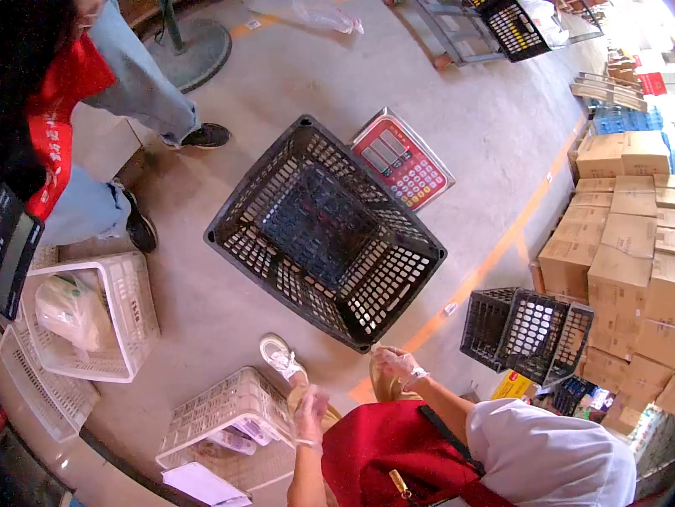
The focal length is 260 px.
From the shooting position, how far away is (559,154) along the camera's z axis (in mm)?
1562

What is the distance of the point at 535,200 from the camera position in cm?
137.1

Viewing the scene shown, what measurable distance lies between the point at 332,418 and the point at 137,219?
906 millimetres

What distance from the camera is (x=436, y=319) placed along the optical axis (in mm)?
1156

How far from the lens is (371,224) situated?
0.86 meters

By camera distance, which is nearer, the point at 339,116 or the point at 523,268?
the point at 339,116

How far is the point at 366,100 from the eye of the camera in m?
0.98

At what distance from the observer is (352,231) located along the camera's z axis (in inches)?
33.61

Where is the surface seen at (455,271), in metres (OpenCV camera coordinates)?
(0.568, 0.086, 1.159)

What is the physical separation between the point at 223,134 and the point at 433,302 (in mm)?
1125

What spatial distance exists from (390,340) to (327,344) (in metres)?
0.31

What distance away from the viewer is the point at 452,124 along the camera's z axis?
1.08 metres

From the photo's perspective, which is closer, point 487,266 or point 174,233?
point 174,233

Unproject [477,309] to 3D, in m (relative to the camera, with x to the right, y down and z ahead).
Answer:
(0.707, 0.280, 1.157)

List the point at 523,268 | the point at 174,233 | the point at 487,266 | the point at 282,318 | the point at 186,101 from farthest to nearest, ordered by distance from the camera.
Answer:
the point at 523,268
the point at 487,266
the point at 282,318
the point at 174,233
the point at 186,101

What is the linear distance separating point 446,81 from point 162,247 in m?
1.49

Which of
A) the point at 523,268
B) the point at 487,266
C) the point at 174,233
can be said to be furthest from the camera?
the point at 523,268

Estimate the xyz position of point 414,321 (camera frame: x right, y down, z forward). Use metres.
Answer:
(0.351, 0.311, 1.125)

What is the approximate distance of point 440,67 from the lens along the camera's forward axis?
3.318 ft

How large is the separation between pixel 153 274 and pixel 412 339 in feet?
3.69

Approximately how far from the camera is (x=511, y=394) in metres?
1.32

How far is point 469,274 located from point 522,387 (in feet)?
3.36
